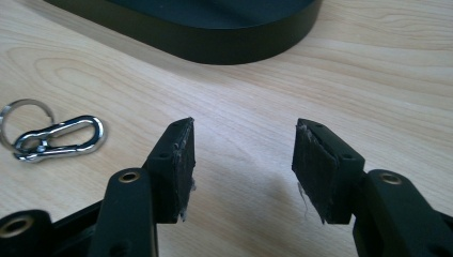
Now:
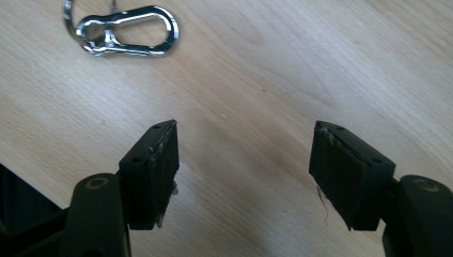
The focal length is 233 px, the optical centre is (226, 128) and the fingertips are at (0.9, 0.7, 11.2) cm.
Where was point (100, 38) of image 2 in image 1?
[33, 148]
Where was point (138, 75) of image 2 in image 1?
[66, 173]
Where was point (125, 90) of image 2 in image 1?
[52, 189]
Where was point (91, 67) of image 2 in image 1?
[22, 176]
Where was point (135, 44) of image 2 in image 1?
[64, 145]
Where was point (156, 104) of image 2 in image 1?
[82, 196]
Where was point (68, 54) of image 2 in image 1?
[1, 168]
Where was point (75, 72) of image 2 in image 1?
[5, 183]
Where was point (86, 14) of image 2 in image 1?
[22, 132]
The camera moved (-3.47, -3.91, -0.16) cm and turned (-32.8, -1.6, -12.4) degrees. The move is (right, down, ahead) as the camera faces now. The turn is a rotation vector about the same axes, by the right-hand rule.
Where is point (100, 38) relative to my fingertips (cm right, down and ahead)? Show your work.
Match in image 1: (33, 148)
Lens distortion: small
With the camera's turn undone = (33, 148) rotated by (32.8, 1.6, 12.4) degrees = (25, -45)
Parallax in y = -45 - 38 = -83 px
Pixels from centre = -45 - 128 = -173 px
Depth = (focal length * move down - pixels from centre * move ahead) / parallax = (233 * (-3.91) - (-173) * (-0.16)) / (-83) = (-911.03 - 27.68) / (-83) = -938.71 / (-83) = 11.3 cm
Right of the camera = (x - centre x) * depth / focal length = (100 - 226) * 11.3 / 233 = -6.1 cm
Down from the camera = (y - centre y) * depth / focal length = (38 - 128) * 11.3 / 233 = -4.4 cm
From the fingertips = (right, down, depth) - fingertips = (-6.1, -4.4, 11.3) - (0.9, 0.7, 11.2) = (-7.0, -5.1, 0.1) cm
If I closed now, would that point be between the fingertips? no
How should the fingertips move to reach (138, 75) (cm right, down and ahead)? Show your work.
Match in image 1: (66, 173)
Lens distortion: small
With the camera's turn undone = (66, 173) rotated by (32.8, 1.6, 12.4) degrees = (69, -4)
Parallax in y = -4 - 75 = -79 px
Pixels from centre = -4 - 128 = -132 px
Depth = (focal length * move down - pixels from centre * move ahead) / parallax = (233 * (-3.91) - (-132) * (-0.16)) / (-79) = (-911.03 - 21.12) / (-79) = -932.15 / (-79) = 11.8 cm
Right of the camera = (x - centre x) * depth / focal length = (138 - 226) * 11.8 / 233 = -4.5 cm
Down from the camera = (y - centre y) * depth / focal length = (75 - 128) * 11.8 / 233 = -2.7 cm
From the fingertips = (right, down, depth) - fingertips = (-4.5, -2.7, 11.8) - (0.9, 0.7, 11.2) = (-5.4, -3.4, 0.6) cm
If I closed now, would that point be between the fingertips? no
